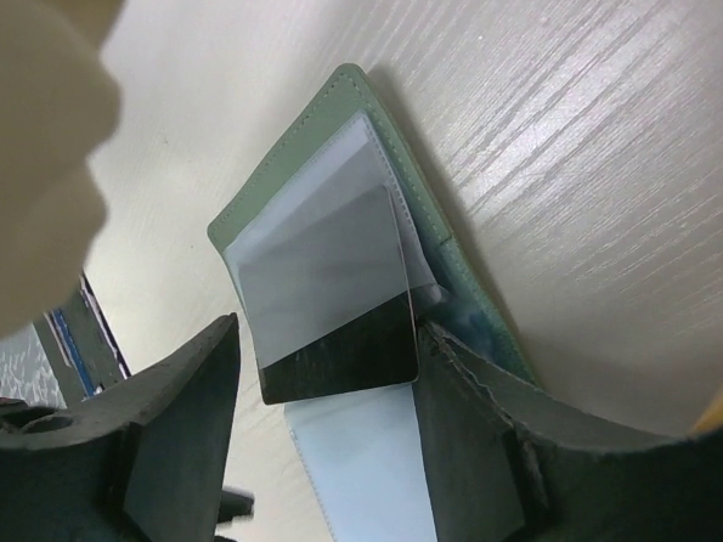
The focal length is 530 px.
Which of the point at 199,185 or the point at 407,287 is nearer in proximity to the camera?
the point at 407,287

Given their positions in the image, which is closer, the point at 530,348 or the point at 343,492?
the point at 530,348

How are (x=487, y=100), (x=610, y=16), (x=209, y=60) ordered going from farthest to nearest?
(x=209, y=60), (x=487, y=100), (x=610, y=16)

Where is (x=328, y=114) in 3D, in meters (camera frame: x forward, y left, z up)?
(0.156, 0.010, 0.047)

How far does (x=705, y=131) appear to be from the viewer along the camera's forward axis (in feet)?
0.343

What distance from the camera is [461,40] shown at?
5.25 inches

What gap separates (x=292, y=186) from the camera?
6.61 inches

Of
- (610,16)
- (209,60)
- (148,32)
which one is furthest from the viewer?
(148,32)

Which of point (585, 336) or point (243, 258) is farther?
point (243, 258)

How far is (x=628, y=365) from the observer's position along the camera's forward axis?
0.121 m

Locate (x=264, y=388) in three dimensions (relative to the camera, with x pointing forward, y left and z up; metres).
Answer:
(0.181, 0.034, -0.041)

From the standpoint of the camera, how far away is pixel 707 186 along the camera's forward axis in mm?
106

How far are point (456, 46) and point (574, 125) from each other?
0.037 meters

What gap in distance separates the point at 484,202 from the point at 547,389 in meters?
0.050

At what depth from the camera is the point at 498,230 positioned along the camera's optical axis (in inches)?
5.36

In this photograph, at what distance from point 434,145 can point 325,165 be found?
34 mm

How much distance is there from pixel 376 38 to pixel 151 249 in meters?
0.168

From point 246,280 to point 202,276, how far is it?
0.182 feet

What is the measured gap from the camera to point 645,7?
4.21 inches

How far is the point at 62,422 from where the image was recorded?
7.3 centimetres

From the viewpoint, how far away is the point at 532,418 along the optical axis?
0.259ft

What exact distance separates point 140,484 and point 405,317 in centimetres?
8.2

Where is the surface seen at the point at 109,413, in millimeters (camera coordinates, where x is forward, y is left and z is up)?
(78, 38, -22)
